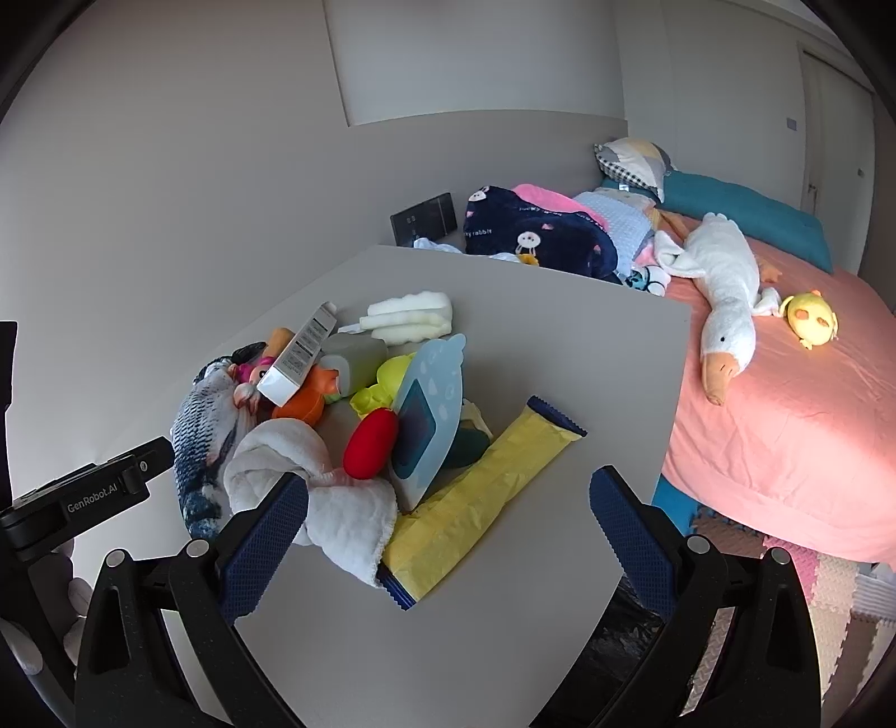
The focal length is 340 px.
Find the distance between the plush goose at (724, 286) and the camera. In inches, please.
approx. 26 in
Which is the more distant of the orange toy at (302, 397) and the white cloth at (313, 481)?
the orange toy
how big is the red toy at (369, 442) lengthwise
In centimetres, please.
approx. 5 cm
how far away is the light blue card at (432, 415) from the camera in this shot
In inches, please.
approx. 7 in
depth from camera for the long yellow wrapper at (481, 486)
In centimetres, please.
approx. 18 cm
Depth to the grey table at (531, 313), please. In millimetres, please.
approx. 329 mm
